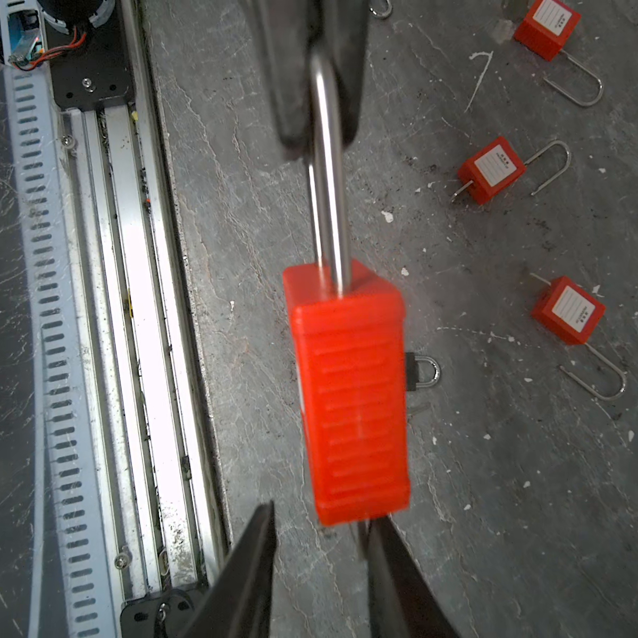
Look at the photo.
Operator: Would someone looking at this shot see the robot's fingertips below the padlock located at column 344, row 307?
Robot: yes
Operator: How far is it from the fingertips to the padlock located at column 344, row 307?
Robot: 6 centimeters
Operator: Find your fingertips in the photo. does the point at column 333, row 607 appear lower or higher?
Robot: lower
